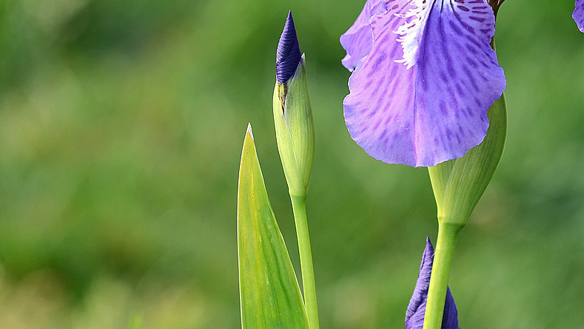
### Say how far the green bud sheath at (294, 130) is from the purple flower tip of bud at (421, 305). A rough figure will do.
around 2 inches

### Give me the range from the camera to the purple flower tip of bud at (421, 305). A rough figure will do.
around 13 inches

